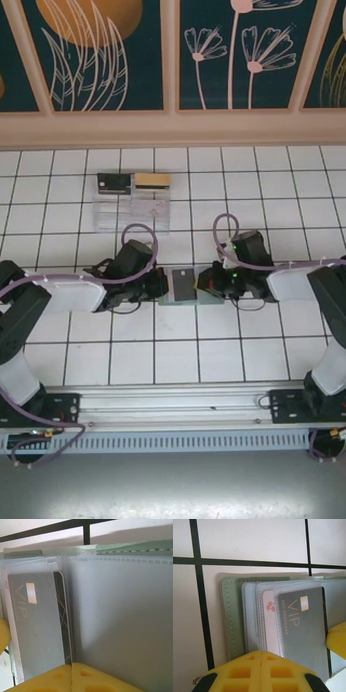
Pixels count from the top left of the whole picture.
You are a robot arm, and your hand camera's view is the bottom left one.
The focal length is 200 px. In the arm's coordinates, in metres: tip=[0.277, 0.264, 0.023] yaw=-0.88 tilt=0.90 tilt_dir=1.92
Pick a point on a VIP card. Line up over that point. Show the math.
VIP card: pixel (35, 624)
Going straight down, the gripper lands at: (83, 670)
Gap right in the picture ≈ -0.032 m
Gap up in the picture ≈ 0.018 m
Picture right, in the arm's axes = (cos(yaw), sin(yaw)) = (cos(-0.88), sin(-0.88)) = (0.637, -0.771)
Picture up, in the arm's axes = (-sin(yaw), cos(yaw)) = (0.771, 0.637)
Move = gap right × picture right + gap up × picture up = -0.032 × (0.637, -0.771) + 0.018 × (0.771, 0.637) = (-0.007, 0.036) m
Target = tip + move = (0.277, 0.264) + (-0.007, 0.036) = (0.270, 0.300) m
Length of the move = √((-0.007)² + 0.036²) = 0.037 m
Already lined up (within 0.02 m)? 0.037 ≥ 0.02, so no
